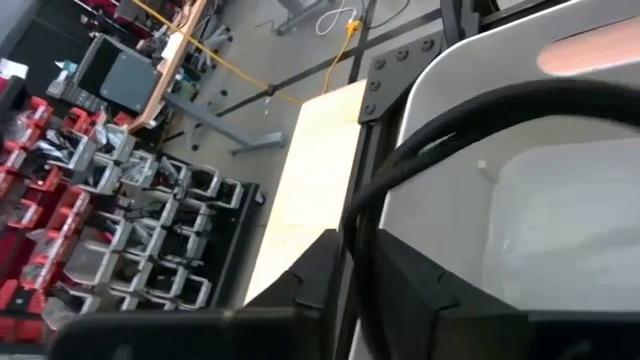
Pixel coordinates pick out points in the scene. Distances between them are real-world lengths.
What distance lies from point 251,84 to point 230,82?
56.7 centimetres

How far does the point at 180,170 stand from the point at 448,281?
1823 millimetres

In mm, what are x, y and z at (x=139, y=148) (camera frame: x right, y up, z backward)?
(-921, 176, -1618)

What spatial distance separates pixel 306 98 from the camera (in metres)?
2.06

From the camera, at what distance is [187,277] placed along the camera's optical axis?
1.67 m

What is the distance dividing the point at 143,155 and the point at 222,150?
1.12 m

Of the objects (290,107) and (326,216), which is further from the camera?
(290,107)

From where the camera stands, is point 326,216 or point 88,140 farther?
point 88,140

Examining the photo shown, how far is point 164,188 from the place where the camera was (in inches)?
64.65

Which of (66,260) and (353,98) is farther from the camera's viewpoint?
(66,260)

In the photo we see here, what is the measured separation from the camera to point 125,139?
4.930 feet

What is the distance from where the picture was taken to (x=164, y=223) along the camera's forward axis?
5.222 feet

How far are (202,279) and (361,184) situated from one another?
165.7 centimetres

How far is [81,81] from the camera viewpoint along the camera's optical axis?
1.44m

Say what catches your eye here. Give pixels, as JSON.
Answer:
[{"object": "black cable", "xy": [440, 126]}]

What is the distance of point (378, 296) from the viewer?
0.09 metres

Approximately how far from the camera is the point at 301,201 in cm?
28.9

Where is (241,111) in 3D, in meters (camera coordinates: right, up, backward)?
(-0.695, 0.616, -2.770)
